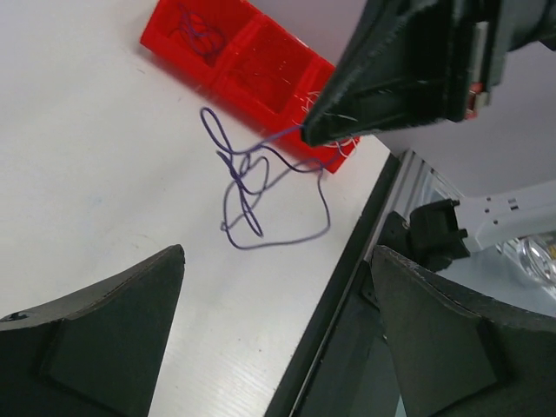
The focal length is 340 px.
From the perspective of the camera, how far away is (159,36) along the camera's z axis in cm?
49.0

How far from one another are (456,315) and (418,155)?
0.76 metres

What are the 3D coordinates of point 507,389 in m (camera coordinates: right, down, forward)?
(0.042, 0.032, 0.062)

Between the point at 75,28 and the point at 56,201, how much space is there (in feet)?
0.90

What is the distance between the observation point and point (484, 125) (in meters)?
0.67

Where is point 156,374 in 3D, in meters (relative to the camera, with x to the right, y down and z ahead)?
(-0.043, 0.057, 0.119)

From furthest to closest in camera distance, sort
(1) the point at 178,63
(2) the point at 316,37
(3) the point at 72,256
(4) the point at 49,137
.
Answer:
(2) the point at 316,37, (1) the point at 178,63, (4) the point at 49,137, (3) the point at 72,256

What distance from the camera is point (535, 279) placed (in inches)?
30.12

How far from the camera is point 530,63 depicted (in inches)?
22.52

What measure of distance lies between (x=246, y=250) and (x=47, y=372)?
0.40 meters

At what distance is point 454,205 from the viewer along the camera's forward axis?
46.5 cm

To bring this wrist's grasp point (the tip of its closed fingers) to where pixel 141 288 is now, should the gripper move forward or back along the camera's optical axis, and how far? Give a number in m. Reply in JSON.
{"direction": "back", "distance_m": 0.045}

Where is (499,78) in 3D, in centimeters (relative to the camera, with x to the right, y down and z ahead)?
(11.7, -7.2, 18.0)

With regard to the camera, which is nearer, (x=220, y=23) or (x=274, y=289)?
(x=274, y=289)

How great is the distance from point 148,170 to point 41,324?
0.40 m

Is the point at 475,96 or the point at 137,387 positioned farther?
the point at 475,96

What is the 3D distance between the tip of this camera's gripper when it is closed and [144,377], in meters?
0.07

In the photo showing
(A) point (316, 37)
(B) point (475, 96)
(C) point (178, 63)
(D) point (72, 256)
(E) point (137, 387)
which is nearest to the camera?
(E) point (137, 387)

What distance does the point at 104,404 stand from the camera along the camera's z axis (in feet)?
0.27

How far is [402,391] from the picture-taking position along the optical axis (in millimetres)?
112

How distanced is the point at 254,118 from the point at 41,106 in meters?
0.28

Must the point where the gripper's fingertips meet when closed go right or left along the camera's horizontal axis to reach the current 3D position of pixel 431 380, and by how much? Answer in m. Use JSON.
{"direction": "right", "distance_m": 0.042}

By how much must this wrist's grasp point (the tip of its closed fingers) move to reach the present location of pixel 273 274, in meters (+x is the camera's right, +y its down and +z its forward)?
(-0.008, 0.066, 0.313)

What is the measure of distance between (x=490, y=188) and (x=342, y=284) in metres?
0.47

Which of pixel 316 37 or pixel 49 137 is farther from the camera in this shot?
pixel 316 37

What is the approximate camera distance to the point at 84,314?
76 millimetres

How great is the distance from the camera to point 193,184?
463 millimetres
